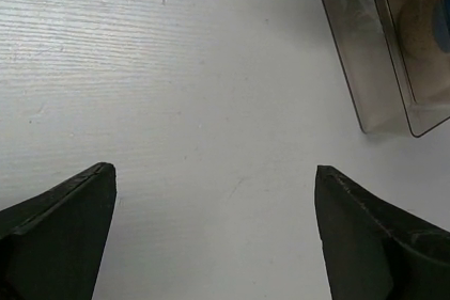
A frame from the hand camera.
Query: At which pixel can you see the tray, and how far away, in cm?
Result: [381, 96], 41.3 cm
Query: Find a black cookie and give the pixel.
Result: I can't see the black cookie here.
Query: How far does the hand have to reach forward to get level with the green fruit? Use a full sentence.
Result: I don't see the green fruit anywhere in the frame.
